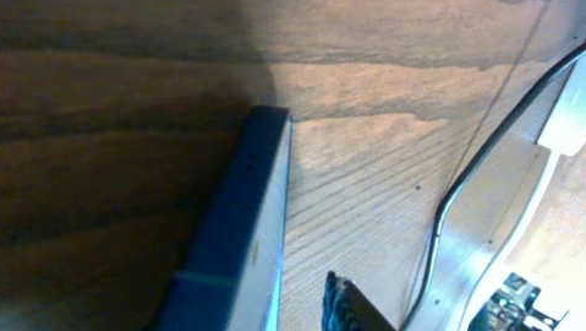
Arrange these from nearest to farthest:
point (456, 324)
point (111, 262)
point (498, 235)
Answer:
point (111, 262) → point (498, 235) → point (456, 324)

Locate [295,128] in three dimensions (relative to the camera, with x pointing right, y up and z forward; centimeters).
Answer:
(0.0, 0.9, 9.3)

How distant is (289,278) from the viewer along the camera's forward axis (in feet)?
0.42

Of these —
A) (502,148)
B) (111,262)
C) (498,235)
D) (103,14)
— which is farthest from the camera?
(498,235)

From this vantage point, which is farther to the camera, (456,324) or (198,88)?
(456,324)

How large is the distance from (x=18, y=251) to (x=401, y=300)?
23.3cm

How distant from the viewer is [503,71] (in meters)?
0.19

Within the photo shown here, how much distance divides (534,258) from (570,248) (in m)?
0.07

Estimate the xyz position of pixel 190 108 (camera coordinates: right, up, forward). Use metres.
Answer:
(-0.018, 0.010, 0.069)

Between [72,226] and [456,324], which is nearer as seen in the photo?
[72,226]

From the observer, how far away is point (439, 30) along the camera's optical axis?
0.406 feet

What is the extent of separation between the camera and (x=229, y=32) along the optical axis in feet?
0.22

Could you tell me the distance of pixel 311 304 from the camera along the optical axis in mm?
150

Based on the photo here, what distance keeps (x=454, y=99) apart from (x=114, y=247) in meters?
0.14

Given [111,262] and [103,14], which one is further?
[111,262]

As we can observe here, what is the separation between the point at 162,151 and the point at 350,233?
92mm

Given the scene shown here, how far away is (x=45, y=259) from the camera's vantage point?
2.43 inches

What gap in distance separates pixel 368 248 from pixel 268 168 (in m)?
0.11

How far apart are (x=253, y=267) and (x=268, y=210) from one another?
1.3 centimetres

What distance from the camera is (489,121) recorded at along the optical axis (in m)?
0.21

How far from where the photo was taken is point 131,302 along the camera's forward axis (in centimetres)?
8.0

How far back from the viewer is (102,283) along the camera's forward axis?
0.07 meters

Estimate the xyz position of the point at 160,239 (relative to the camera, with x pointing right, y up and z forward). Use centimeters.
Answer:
(-2.7, -1.5, 7.8)
